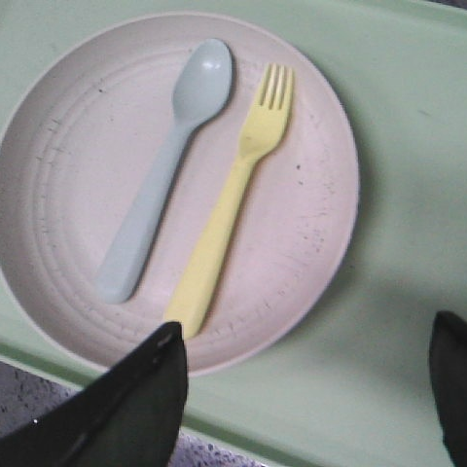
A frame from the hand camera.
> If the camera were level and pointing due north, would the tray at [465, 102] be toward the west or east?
east
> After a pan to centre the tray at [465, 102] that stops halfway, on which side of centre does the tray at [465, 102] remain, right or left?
right
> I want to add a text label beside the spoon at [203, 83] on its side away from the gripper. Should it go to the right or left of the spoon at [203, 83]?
left
